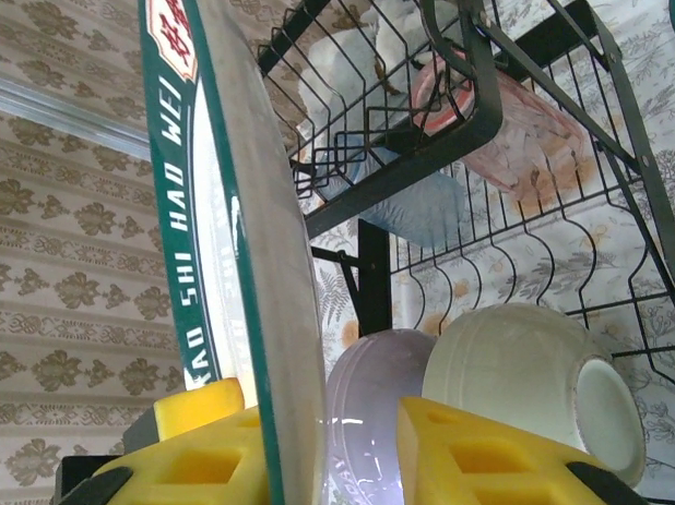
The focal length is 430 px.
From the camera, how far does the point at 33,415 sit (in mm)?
687

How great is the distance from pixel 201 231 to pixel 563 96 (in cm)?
20.5

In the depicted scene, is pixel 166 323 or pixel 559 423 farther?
pixel 166 323

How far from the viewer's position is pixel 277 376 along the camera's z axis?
0.06m

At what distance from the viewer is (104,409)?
2.458 ft

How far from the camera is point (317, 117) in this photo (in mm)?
602

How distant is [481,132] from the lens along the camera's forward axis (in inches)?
6.84

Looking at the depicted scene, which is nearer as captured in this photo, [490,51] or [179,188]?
[490,51]

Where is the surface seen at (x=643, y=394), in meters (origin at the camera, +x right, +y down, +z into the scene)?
(0.221, 0.102, 0.302)

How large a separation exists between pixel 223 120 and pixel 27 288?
84.2 cm

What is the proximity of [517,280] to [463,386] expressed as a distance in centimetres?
19.9

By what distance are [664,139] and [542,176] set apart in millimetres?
100

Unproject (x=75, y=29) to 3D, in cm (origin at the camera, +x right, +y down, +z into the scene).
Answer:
(-39.7, -33.8, 64.4)

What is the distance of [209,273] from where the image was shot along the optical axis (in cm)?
21.0

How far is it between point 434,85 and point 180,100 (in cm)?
19.7

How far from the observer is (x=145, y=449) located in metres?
0.07

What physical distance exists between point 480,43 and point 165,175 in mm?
154

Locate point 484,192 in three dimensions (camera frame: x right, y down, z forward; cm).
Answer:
(15.7, -6.4, 45.6)

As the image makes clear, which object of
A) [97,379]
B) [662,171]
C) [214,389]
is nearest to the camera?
[214,389]

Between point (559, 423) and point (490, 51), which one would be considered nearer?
point (490, 51)

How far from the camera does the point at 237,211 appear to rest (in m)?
0.06

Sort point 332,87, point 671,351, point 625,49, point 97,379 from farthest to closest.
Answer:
point 97,379, point 332,87, point 625,49, point 671,351

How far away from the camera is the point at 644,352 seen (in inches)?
12.06
